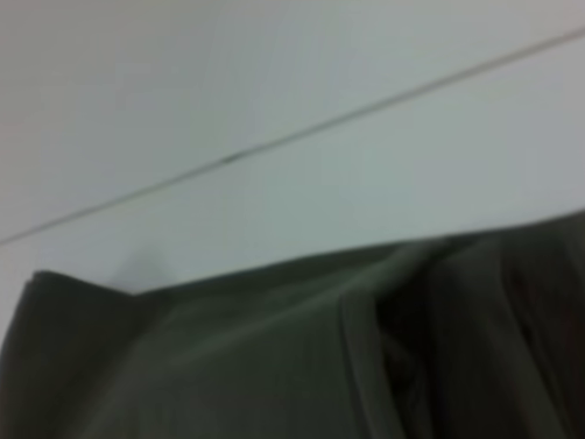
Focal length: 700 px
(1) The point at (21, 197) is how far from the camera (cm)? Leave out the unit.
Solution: 49.3
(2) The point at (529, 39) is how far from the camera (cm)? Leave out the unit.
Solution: 34.5
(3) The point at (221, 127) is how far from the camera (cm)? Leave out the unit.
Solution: 42.5
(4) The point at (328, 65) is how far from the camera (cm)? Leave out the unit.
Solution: 40.8
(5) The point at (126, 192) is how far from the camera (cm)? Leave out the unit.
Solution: 43.6
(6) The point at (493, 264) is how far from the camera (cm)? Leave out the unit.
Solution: 28.4
